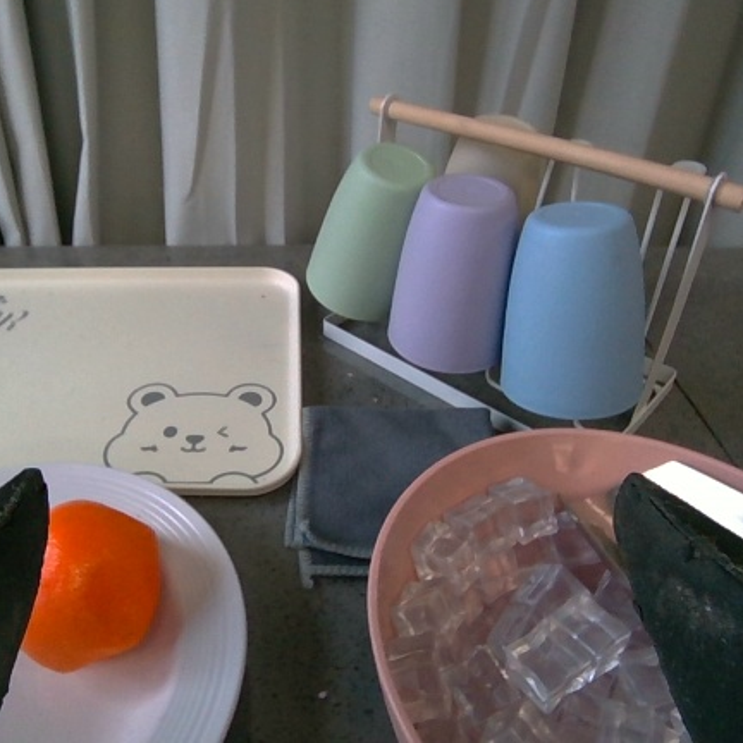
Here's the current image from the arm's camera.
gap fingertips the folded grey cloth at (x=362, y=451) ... 334 mm
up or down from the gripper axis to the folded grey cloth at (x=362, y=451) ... down
